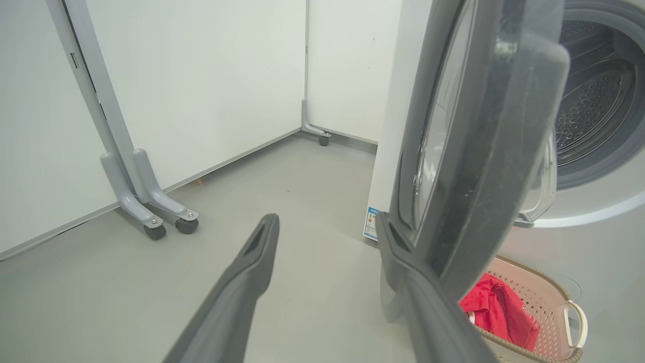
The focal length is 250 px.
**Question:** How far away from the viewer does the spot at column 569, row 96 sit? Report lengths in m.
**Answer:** 0.414 m.

